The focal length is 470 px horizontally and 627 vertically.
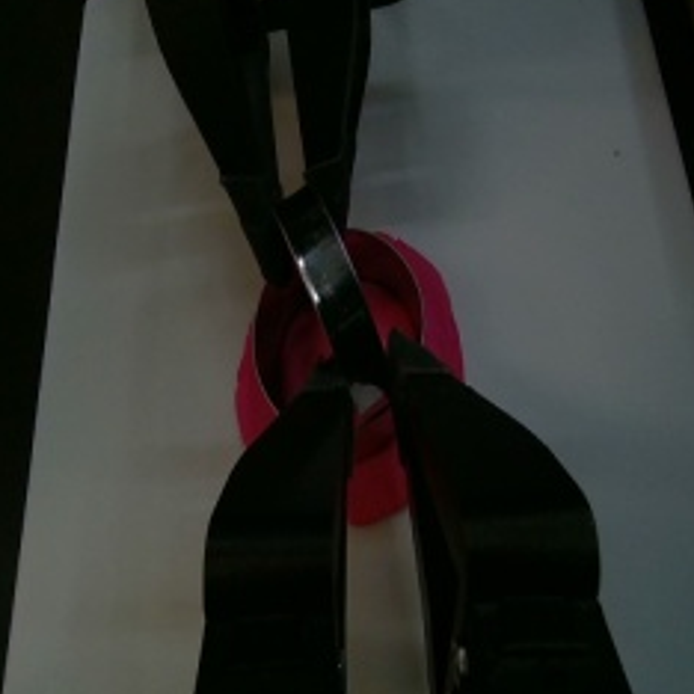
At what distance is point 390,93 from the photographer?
0.578ft

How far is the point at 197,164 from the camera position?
7.17 inches

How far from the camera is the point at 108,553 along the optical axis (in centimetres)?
15.8

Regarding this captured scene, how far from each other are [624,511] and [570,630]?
84mm

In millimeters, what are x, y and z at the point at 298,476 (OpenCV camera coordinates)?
(-9, 18, 85)

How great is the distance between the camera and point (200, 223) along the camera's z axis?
17.7 cm

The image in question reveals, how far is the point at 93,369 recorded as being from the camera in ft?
0.566

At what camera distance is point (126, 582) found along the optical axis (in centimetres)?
15.5

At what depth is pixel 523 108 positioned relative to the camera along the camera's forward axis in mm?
166

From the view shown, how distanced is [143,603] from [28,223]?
12.7 centimetres

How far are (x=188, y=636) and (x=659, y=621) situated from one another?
0.459ft

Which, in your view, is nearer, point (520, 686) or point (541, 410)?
point (520, 686)

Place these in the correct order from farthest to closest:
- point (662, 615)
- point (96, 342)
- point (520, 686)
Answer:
point (96, 342) > point (662, 615) > point (520, 686)

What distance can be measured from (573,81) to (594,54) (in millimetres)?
11

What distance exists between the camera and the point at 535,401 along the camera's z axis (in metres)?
0.147

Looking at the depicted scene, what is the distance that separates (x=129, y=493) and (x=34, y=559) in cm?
3.8

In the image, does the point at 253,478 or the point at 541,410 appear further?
the point at 541,410

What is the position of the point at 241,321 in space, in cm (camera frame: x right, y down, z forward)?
(-3.8, -0.7, 16.7)

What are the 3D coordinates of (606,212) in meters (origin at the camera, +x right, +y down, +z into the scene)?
(0.086, -0.034, 0.154)

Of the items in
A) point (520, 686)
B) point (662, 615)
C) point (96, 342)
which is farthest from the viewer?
point (96, 342)

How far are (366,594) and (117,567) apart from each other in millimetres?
86

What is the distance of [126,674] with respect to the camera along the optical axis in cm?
14.9

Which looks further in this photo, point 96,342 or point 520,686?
point 96,342
